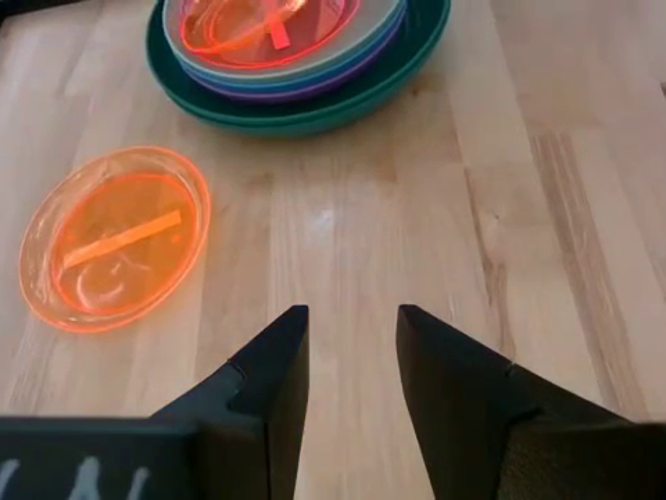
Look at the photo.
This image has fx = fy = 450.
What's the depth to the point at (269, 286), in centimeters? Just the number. 30.1
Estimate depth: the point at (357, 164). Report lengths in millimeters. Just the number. 335
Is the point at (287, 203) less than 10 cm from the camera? no
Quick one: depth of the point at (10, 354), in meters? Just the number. 0.311
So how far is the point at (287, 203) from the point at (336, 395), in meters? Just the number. 0.141
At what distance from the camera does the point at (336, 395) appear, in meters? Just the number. 0.262
